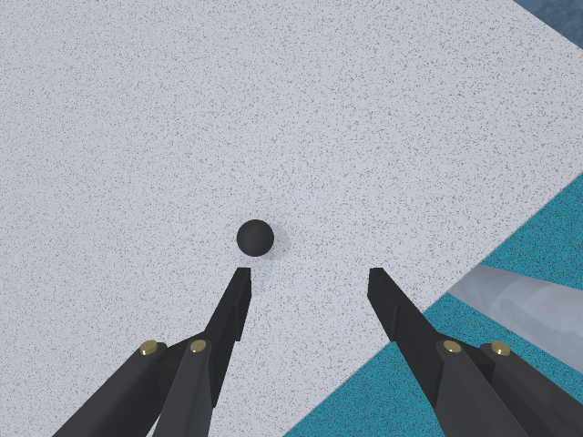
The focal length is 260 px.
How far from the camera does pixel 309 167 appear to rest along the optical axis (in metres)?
0.285

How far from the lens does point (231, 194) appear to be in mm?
300

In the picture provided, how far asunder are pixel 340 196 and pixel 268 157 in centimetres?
9.1

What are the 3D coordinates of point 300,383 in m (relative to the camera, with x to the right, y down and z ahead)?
(0.009, 0.175, 0.278)

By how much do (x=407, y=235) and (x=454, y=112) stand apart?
5.12 inches

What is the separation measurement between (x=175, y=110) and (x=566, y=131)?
40.4 cm

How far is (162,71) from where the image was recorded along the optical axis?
0.323m

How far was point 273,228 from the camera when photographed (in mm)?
290

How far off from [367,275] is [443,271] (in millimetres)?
72

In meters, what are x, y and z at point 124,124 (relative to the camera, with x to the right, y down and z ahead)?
(-0.211, -0.119, 0.331)

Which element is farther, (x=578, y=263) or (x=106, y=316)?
(x=578, y=263)

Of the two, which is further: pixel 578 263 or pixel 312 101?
pixel 578 263

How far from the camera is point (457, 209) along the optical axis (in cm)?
25.6

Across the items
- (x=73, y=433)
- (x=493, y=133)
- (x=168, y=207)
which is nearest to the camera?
(x=73, y=433)

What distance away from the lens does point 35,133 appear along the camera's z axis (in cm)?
35.6

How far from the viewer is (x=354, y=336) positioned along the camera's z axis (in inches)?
10.62

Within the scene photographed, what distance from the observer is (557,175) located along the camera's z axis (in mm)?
242

